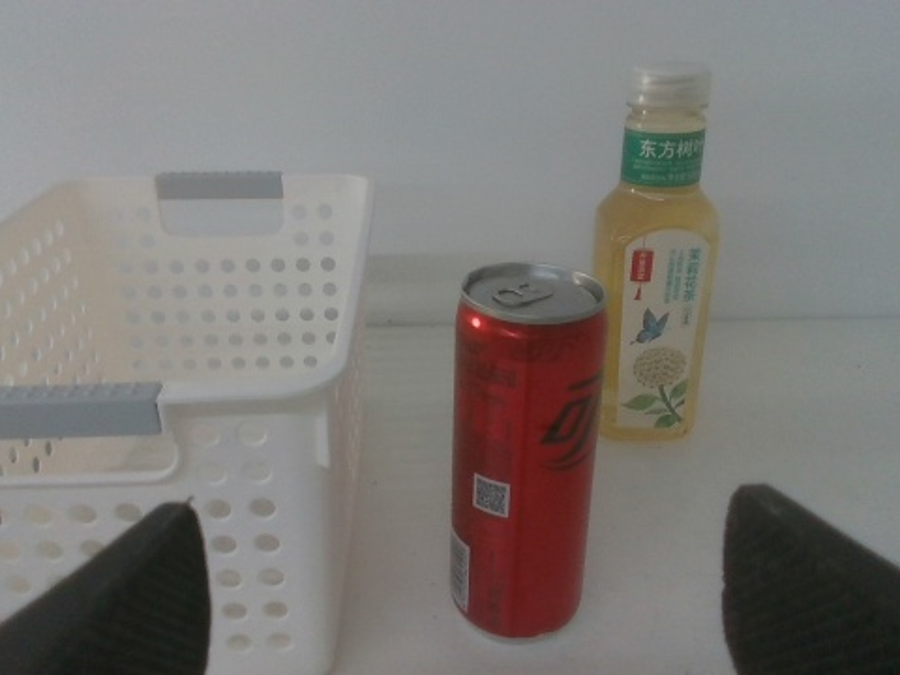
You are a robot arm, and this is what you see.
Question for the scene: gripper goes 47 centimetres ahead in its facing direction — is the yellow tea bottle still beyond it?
nope
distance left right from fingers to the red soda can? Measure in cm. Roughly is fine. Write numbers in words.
right three centimetres
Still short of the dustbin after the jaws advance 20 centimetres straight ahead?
yep
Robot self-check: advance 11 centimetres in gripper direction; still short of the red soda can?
yep
